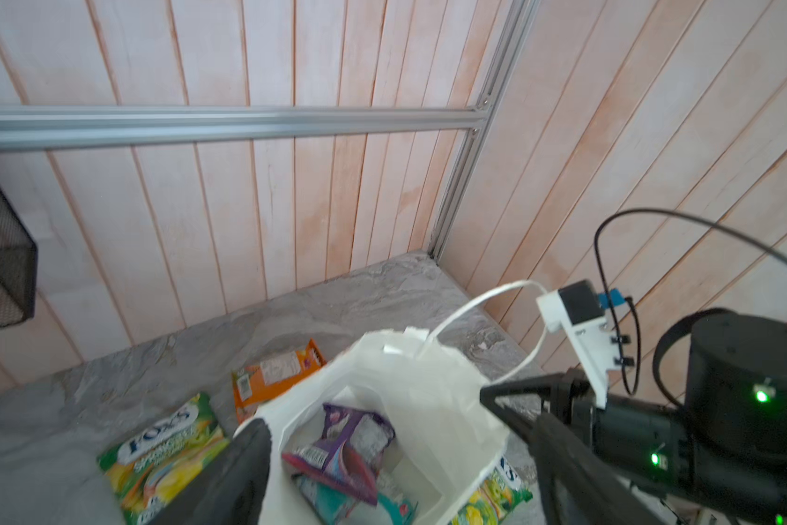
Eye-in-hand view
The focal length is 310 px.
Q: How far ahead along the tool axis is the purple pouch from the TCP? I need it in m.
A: 0.178 m.
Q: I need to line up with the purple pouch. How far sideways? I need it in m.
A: 0.078 m to the left.
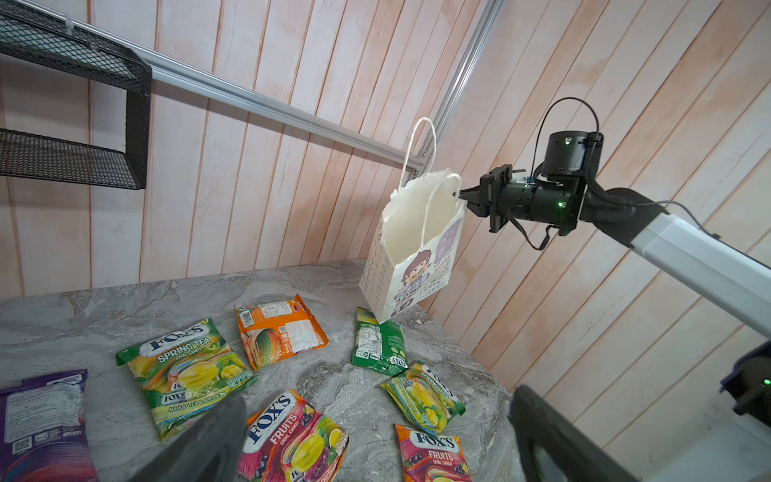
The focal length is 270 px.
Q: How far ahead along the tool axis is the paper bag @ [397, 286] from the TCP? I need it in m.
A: 0.350 m.
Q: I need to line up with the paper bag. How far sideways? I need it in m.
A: 0.035 m to the right.
